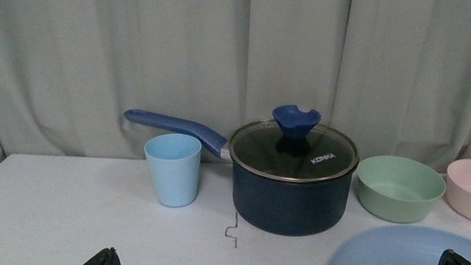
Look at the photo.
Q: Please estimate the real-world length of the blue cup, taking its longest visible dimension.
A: 0.102 meters.
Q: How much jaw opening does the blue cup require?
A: 0.064 meters.
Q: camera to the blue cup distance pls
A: 0.525 meters.
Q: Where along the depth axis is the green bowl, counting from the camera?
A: 0.590 meters.
